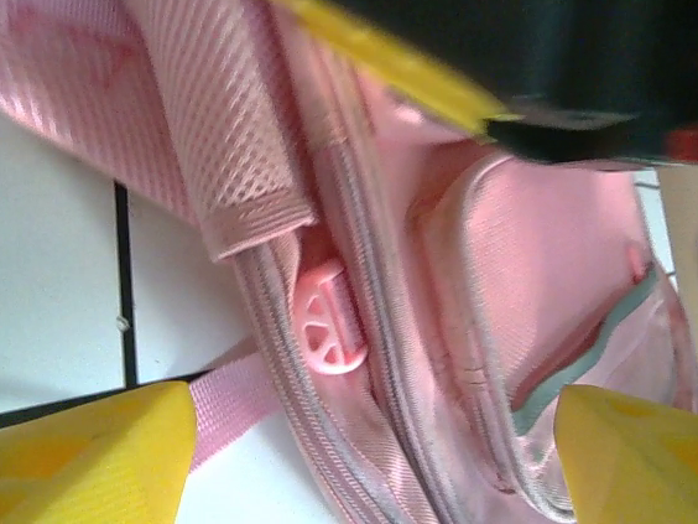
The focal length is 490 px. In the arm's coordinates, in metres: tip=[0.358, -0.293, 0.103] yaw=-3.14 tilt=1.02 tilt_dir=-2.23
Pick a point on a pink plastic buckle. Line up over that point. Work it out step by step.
Pink plastic buckle: at (328, 328)
Where the gripper would land: (171, 392)
Gap right in the picture ≈ 0.023 m
Gap up in the picture ≈ 0.019 m
Picture right, in the arm's axes = (cos(yaw), sin(yaw)) = (cos(-3.14), sin(-3.14)) = (-1.000, -0.002)
Picture up, in the arm's axes = (-sin(yaw), cos(yaw)) = (0.002, -1.000)
Move = gap right × picture right + gap up × picture up = 0.023 × (-1.000, -0.002) + 0.019 × (0.002, -1.000) = (-0.023, -0.019) m
Target = tip + move = (0.358, -0.293) + (-0.023, -0.019) = (0.335, -0.312) m
Length of the move = √((-0.023)² + (-0.019)²) = 0.030 m
Lined up before the move (within 0.02 m)? 0.030 ≥ 0.02, so no
